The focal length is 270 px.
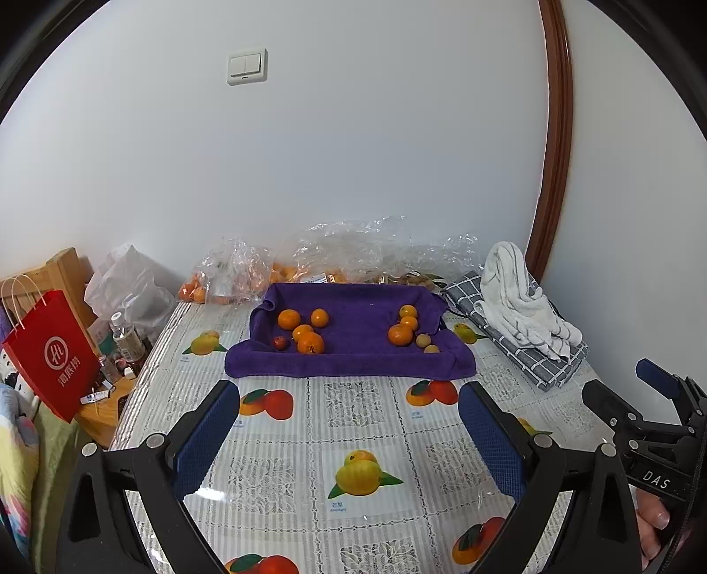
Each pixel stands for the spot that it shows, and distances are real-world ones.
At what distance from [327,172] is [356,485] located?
0.580m

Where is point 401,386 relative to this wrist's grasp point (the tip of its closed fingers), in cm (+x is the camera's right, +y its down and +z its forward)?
(8.0, 8.6, 26.1)

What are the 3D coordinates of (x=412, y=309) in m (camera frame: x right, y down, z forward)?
(0.118, 0.008, 0.500)

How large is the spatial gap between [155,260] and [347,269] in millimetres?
544

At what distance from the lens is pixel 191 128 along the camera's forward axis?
44.4 cm

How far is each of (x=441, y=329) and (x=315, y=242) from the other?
1.079 ft

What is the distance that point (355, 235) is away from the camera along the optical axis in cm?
59.1

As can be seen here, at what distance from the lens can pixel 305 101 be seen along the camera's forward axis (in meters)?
0.452

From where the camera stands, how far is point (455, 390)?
0.382 metres

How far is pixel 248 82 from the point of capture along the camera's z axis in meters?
0.408

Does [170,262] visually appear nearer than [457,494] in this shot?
No

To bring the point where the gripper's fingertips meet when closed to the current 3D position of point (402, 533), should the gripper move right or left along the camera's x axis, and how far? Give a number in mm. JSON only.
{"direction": "right", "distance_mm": 58}

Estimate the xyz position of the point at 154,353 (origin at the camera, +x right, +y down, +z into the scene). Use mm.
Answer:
(-361, 88, 404)

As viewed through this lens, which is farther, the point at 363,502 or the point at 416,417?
the point at 416,417

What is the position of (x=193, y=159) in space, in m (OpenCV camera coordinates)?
(-0.362, -0.341, 0.488)

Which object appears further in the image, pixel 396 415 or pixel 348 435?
pixel 396 415

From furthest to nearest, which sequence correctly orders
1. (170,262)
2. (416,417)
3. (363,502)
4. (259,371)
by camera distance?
(170,262) → (259,371) → (416,417) → (363,502)

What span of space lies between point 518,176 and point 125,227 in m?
1.091

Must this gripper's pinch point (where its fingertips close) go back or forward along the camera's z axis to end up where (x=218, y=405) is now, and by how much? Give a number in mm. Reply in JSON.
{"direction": "back", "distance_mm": 43}

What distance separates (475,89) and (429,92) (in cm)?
12.8

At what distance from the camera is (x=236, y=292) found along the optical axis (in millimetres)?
525

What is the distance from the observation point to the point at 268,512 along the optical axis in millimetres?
223

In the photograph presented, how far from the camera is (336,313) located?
1.734 feet

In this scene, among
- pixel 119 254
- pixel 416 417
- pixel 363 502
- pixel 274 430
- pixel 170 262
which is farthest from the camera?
pixel 170 262

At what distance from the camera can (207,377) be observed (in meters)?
0.380

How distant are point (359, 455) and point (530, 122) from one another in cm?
84.0

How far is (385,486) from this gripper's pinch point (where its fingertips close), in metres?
0.220
